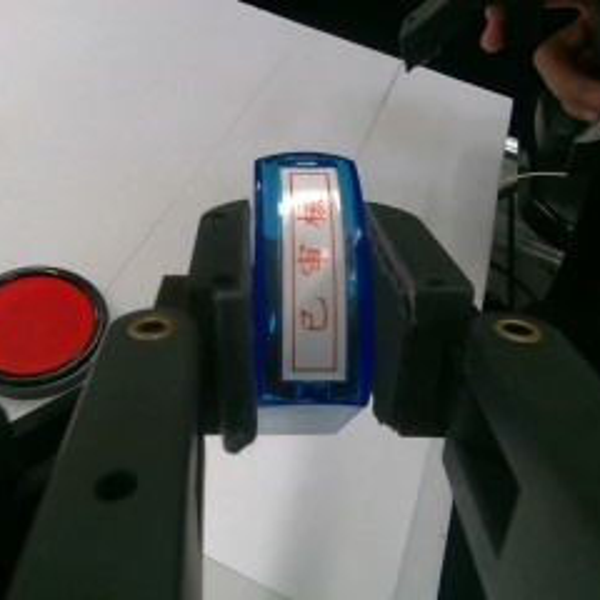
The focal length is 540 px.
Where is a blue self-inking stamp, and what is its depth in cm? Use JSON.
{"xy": [313, 326], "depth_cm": 10.1}
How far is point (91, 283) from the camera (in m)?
0.274
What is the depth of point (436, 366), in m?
0.088
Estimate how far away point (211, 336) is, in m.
0.087
